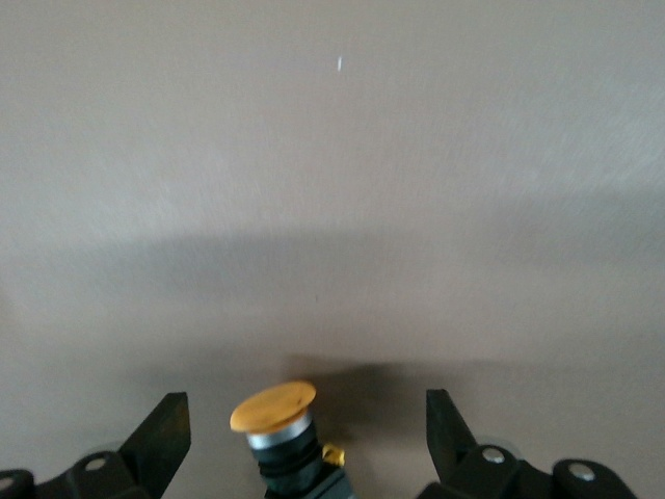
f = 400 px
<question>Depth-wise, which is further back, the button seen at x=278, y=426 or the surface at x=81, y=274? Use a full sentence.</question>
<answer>As for the button seen at x=278, y=426 and the surface at x=81, y=274, the farther away is the surface at x=81, y=274.</answer>
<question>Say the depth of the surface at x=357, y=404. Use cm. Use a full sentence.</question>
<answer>The z-distance from the camera to the surface at x=357, y=404 is 19.2 centimeters.</answer>
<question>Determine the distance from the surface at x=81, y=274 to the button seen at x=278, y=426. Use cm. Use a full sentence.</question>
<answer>The segment joining the surface at x=81, y=274 and the button seen at x=278, y=426 has a length of 13.5 centimeters.</answer>
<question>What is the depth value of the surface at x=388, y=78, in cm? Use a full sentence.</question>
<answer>The range from the camera to the surface at x=388, y=78 is 17.4 centimeters.</answer>
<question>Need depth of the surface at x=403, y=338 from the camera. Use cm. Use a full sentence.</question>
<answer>Seen from the camera, the surface at x=403, y=338 lies at a depth of 18.9 centimeters.</answer>
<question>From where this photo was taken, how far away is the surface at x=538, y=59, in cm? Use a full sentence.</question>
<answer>The distance between the lens and the surface at x=538, y=59 is 16.6 centimeters.</answer>
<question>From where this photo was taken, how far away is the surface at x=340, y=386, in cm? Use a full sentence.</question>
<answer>The camera is separated from the surface at x=340, y=386 by 19.2 centimeters.</answer>
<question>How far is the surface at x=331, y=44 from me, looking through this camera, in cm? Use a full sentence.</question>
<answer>From the viewpoint of this photo, the surface at x=331, y=44 is 17.7 centimeters away.</answer>
